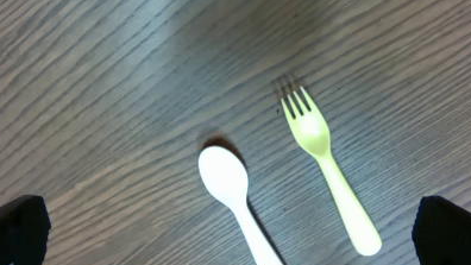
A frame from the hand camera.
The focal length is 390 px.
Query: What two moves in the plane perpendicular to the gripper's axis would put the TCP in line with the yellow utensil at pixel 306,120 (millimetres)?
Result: 58 millimetres to the right, then 74 millimetres down
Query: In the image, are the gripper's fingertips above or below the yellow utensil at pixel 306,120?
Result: below
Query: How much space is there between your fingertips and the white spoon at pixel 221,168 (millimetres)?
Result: 199 millimetres
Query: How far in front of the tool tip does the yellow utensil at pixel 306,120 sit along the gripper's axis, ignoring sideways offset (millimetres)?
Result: 171 millimetres
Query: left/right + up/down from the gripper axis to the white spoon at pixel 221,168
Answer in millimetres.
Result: 4 millimetres to the left, then 112 millimetres down
